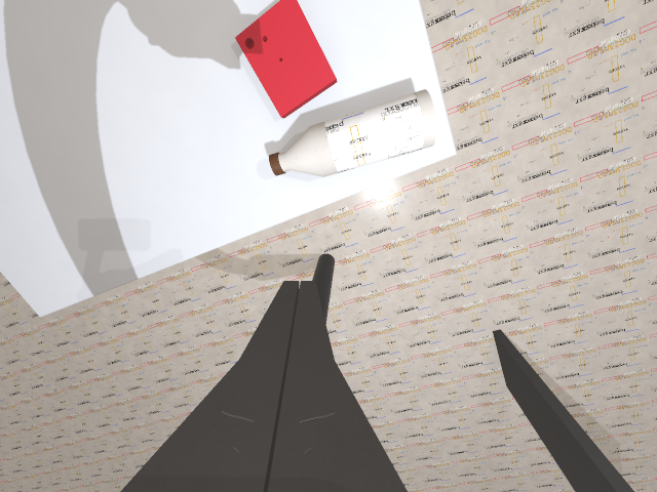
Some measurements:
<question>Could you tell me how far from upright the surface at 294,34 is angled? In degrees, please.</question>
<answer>90</answer>
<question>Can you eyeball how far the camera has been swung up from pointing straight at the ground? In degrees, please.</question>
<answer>21</answer>
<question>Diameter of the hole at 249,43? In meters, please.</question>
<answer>0.012</answer>
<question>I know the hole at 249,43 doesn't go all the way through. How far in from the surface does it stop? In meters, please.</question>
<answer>0.016</answer>
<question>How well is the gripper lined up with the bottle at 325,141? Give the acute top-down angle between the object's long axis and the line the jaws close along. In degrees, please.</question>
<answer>17</answer>
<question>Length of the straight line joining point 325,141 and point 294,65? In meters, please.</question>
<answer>0.115</answer>
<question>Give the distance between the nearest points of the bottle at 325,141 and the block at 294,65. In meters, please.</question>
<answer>0.034</answer>
